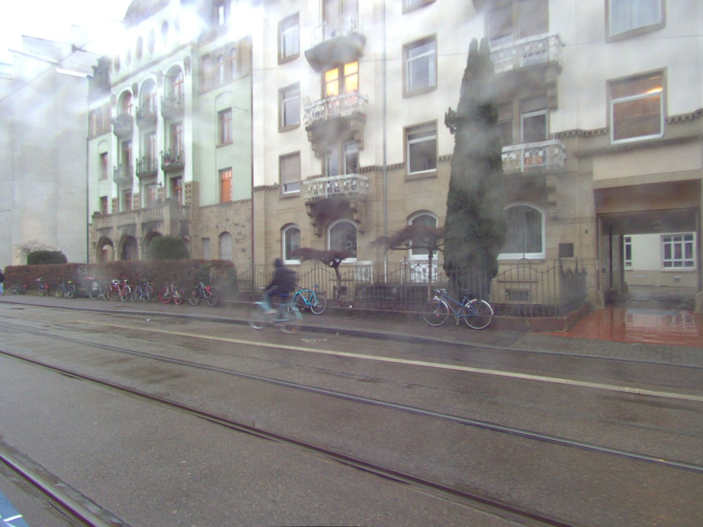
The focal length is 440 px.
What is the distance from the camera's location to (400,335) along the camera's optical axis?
32.7ft

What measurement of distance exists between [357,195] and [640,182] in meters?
10.4

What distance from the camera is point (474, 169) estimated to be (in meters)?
11.5

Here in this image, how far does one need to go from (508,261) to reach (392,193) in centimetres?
581

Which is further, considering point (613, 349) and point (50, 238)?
point (50, 238)

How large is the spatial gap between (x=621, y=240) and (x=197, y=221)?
24546 mm

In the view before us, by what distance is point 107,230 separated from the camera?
29.2m

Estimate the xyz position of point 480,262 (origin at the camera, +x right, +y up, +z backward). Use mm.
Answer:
(3287, 19, -11423)

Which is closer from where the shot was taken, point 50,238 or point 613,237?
point 613,237

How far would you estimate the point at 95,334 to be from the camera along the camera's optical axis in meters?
10.2

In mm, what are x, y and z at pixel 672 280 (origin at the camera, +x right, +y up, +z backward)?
(22965, -1201, -33021)

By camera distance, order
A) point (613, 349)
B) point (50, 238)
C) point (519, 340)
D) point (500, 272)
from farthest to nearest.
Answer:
point (50, 238) → point (500, 272) → point (519, 340) → point (613, 349)

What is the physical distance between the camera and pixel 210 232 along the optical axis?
2611 centimetres

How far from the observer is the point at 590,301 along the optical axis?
1464cm

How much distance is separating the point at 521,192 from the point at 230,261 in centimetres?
1638

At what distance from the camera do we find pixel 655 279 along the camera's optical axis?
33957 millimetres

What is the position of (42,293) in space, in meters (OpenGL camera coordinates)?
(-18.37, -1.72, -25.03)

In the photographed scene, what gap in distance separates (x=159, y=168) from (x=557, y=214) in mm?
24226

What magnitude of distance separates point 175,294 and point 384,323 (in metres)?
10.1

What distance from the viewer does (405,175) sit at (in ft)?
62.0

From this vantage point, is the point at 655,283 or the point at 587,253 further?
the point at 655,283

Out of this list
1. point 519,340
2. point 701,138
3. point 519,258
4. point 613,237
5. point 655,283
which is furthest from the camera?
point 655,283

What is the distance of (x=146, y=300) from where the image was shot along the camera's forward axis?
19195 millimetres
